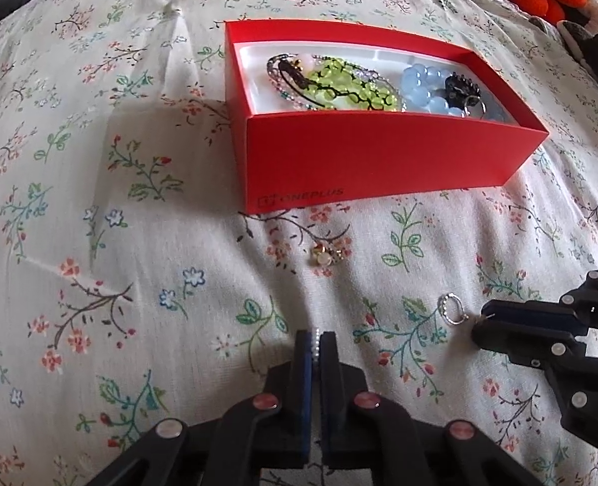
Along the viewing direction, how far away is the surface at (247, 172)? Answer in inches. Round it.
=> 5 in
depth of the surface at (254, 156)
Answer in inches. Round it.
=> 4 in
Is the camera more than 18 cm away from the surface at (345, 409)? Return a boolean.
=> False
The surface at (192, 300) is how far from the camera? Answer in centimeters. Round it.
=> 12 cm
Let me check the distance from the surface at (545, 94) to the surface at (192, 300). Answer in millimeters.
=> 469 mm
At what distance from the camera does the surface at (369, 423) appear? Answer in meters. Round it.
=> 0.07 m
